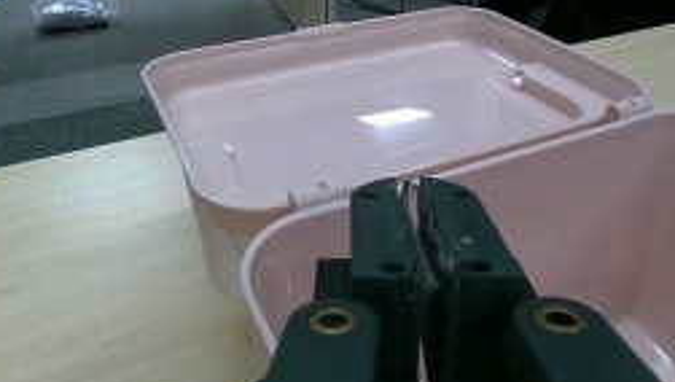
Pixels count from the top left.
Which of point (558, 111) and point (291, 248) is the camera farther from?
Comparing how far point (558, 111) and point (291, 248) are from the camera, the farther is point (558, 111).

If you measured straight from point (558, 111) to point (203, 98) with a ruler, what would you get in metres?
distance from point (558, 111) to point (203, 98) is roughly 0.191 m

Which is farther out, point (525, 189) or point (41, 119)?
Between point (525, 189) and point (41, 119), the more distant from the lens is point (41, 119).

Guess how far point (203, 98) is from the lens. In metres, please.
In camera coordinates, point (203, 98) has a depth of 0.319 m.

